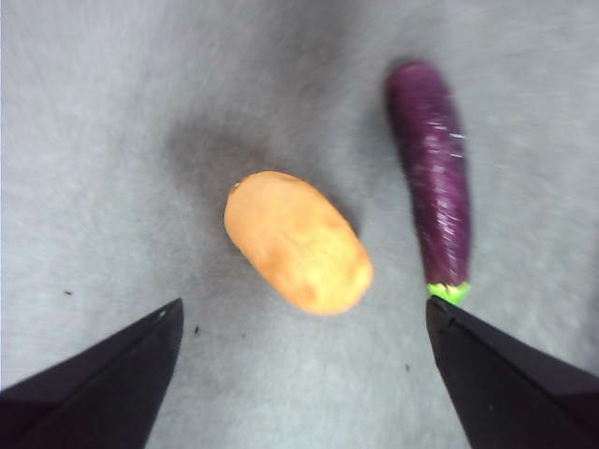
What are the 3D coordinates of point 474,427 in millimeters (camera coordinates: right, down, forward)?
(41, 50, 106)

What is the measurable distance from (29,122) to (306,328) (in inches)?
7.94

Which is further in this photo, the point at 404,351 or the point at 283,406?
the point at 404,351

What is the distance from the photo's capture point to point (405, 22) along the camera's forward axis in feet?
0.99

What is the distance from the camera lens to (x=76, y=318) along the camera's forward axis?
24.1cm

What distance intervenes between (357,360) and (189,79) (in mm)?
211

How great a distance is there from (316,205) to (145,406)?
14.0cm

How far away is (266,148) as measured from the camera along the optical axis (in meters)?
0.27

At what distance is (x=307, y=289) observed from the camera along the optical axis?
0.23 meters

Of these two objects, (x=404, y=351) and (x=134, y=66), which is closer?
(x=134, y=66)

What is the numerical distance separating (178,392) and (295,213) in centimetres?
13.4

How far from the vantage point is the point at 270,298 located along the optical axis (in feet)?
0.90

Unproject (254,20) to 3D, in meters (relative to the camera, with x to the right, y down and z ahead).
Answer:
(-0.033, -0.130, 0.270)

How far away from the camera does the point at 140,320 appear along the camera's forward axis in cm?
11.3

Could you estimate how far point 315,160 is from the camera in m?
0.28

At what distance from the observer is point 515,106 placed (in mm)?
326

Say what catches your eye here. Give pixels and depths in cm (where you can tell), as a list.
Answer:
- green cap [450, 292]
- potato [298, 240]: 21.8 cm

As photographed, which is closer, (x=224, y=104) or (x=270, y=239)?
(x=270, y=239)
